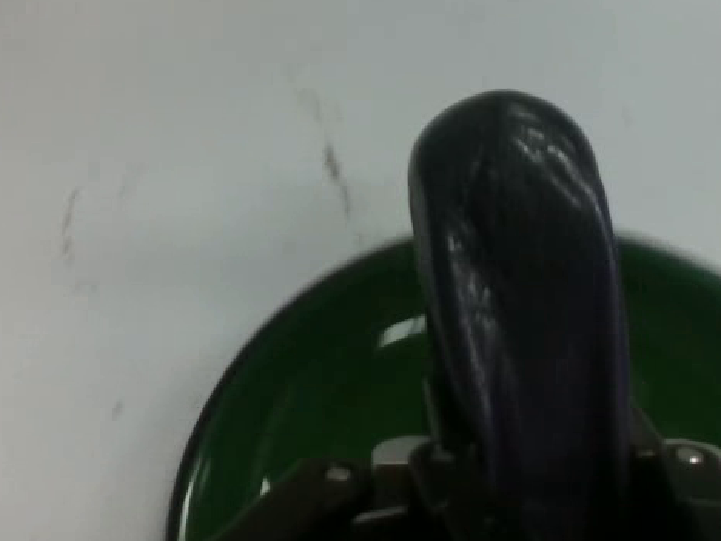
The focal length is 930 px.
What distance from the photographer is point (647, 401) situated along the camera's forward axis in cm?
32.0

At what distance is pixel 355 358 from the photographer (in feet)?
1.113

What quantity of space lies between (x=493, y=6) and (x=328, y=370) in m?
0.191

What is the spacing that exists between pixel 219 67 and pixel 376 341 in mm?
159

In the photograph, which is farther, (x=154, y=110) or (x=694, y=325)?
(x=154, y=110)

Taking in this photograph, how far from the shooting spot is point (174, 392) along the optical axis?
345mm

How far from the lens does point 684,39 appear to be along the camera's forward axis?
0.400m

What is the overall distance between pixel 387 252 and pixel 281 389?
6.5 cm

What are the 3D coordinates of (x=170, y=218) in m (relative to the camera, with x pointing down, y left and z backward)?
(-0.022, 0.078, -0.384)

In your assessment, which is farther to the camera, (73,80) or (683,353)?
(73,80)

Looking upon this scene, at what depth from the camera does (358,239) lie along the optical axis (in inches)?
14.50

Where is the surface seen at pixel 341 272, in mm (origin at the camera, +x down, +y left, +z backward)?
(1, 7, -349)

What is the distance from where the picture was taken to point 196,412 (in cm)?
34.0

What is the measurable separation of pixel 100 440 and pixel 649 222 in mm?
220

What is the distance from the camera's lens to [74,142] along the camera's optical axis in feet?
1.342

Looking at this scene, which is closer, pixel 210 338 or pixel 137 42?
pixel 210 338

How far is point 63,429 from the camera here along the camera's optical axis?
1.128 ft

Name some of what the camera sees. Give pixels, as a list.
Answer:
- eggplant (526, 292)
